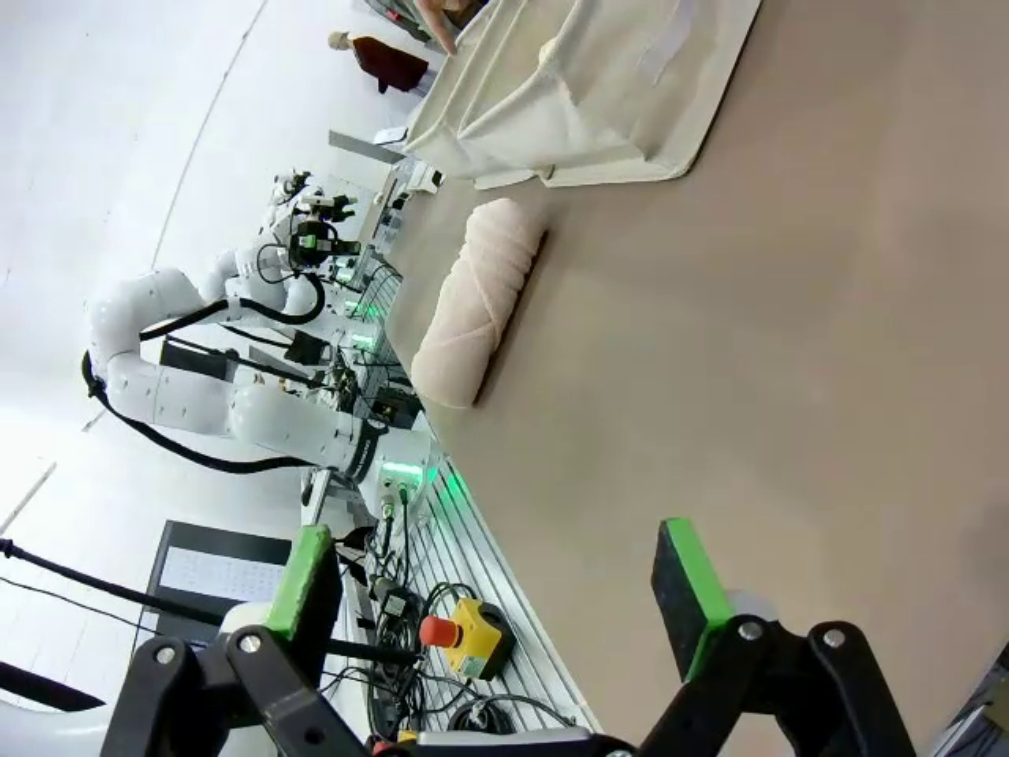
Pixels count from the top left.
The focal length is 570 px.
breadth of the beige towel seen at x=480, y=302	7.9 centimetres.
the beige towel seen at x=480, y=302 depth (from camera)	55.5 centimetres.
the beige towel seen at x=480, y=302 real-world length	21.6 centimetres.
the baskets seen at x=599, y=89 / the beige towel seen at x=480, y=302 distance	25.8 centimetres.
